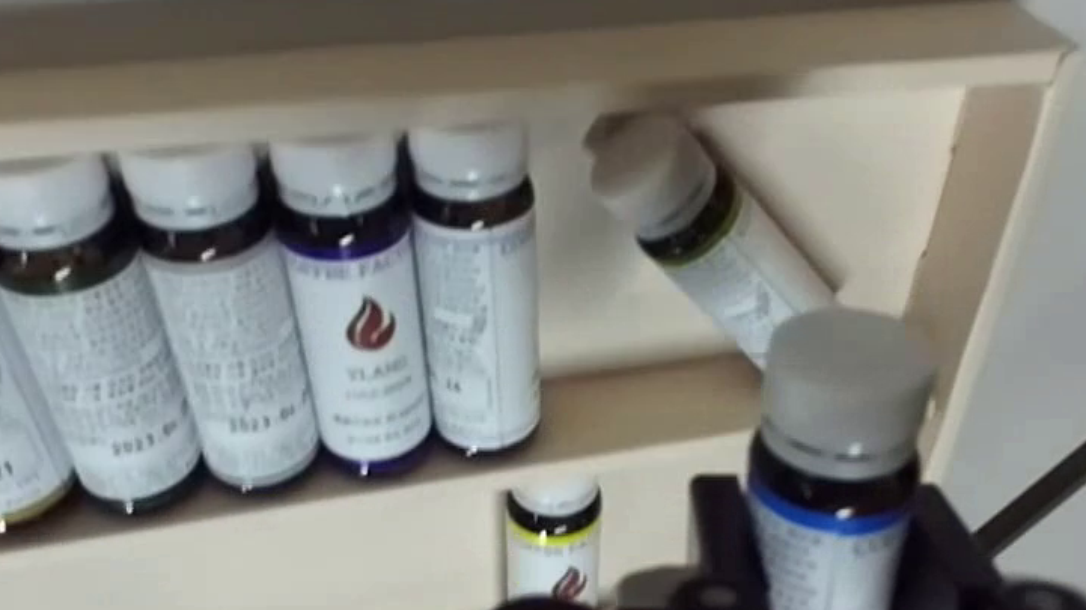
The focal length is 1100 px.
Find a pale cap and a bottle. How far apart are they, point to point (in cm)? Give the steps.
Pale cap: pixel (851, 381), depth ≈ 14.8 cm
Bottle: pixel (827, 591), depth ≈ 15.9 cm
Difference in the image plane ≈ 3.0 cm
Depth difference = 15.9 − 14.8 = 1.1 cm
Straight-line distance = √(difference in the image plane² + depth difference²) = √(3.0² + 1.1²) = 3.2 cm
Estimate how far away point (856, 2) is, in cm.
22.4
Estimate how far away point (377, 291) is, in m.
0.205
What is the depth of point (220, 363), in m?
0.205
